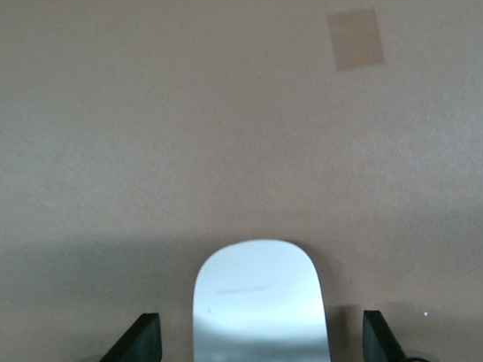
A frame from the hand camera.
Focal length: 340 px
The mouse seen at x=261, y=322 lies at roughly 14.6 centimetres from the camera.
